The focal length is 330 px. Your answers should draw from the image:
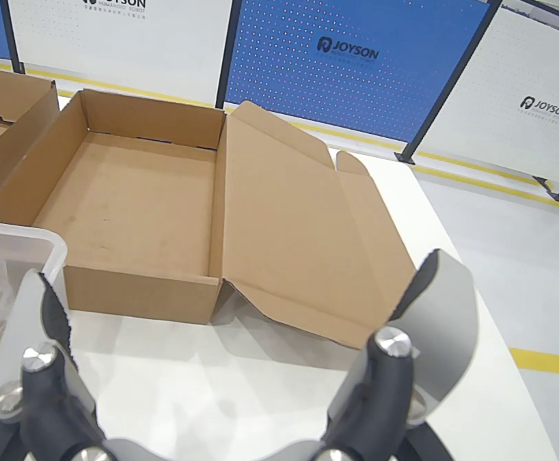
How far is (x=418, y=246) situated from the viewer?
1.623ft

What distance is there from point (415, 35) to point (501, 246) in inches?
54.06

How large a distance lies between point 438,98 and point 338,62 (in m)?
0.742

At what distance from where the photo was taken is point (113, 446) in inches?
2.12

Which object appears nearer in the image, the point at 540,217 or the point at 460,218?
the point at 460,218

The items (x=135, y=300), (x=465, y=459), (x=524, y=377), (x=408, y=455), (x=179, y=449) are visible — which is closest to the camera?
(x=408, y=455)

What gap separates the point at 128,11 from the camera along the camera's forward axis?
1974 mm

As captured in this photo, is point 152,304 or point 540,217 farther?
point 540,217

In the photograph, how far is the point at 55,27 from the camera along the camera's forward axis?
1974 mm

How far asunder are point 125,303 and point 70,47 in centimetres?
257.1

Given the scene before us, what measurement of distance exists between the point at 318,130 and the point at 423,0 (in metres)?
0.943

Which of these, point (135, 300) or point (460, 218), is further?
point (460, 218)

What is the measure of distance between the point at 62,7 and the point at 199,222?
2.436 meters

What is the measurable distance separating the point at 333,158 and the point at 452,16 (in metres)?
2.126

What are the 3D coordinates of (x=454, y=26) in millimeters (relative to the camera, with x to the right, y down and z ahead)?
(1043, -1217, 2165)

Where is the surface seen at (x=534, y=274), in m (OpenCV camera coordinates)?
(1.397, 0.244, 1.985)

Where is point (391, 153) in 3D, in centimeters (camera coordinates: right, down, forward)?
(84.1, -58.0, 270.3)

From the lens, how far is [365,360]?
0.085 m

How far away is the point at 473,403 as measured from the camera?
0.332 m

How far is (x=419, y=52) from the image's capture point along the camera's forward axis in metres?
2.259

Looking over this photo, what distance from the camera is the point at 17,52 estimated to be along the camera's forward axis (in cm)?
203.7

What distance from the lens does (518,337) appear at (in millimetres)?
1564

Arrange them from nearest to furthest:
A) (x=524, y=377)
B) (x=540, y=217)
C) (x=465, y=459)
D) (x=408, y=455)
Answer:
(x=408, y=455), (x=465, y=459), (x=524, y=377), (x=540, y=217)
